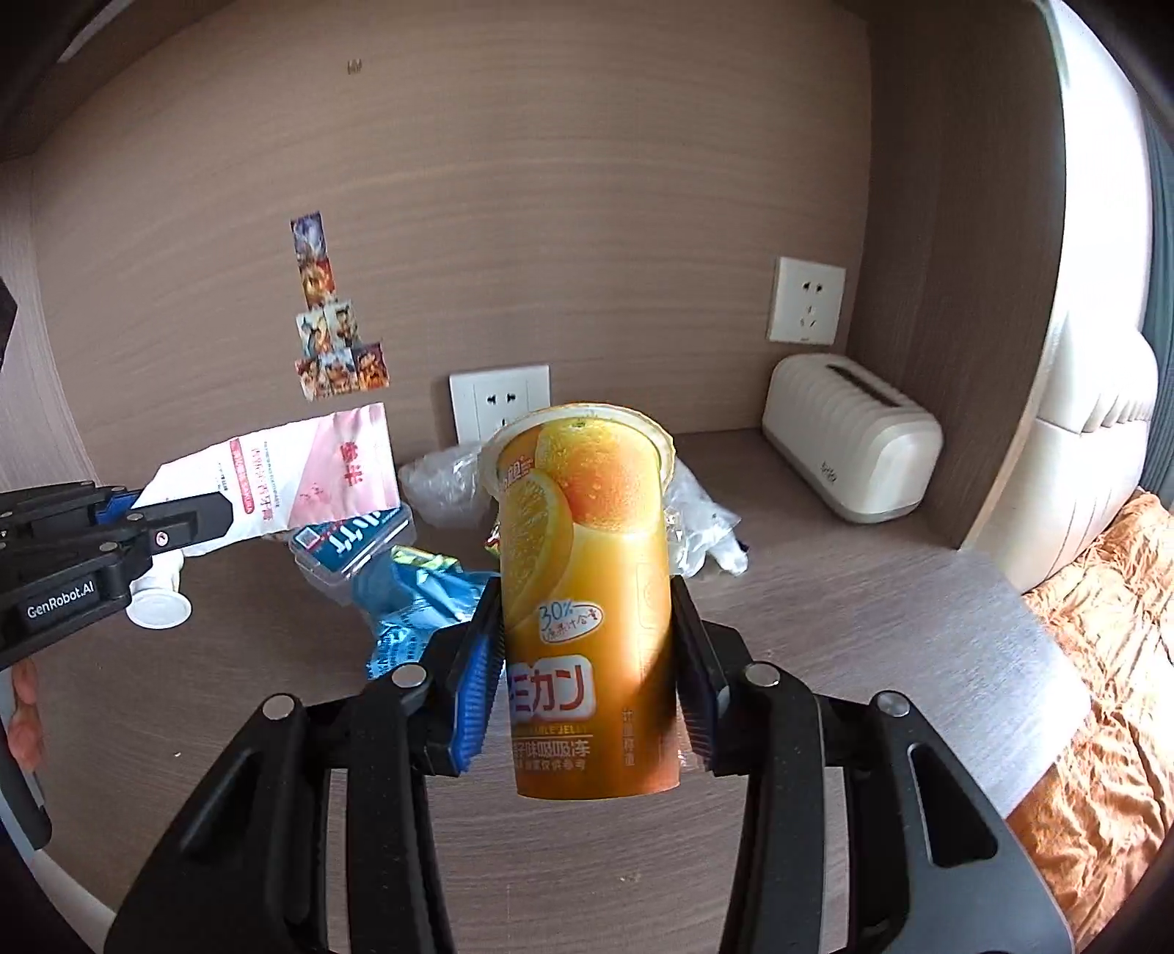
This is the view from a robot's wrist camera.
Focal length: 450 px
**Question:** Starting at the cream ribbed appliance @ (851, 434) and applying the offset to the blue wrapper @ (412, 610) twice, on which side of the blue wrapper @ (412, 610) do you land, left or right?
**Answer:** Left

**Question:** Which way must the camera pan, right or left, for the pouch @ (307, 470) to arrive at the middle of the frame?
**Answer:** Left

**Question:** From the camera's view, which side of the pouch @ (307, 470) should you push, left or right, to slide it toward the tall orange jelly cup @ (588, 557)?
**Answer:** Left

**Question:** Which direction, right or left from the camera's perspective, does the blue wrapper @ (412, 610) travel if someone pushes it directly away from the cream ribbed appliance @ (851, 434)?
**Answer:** Left

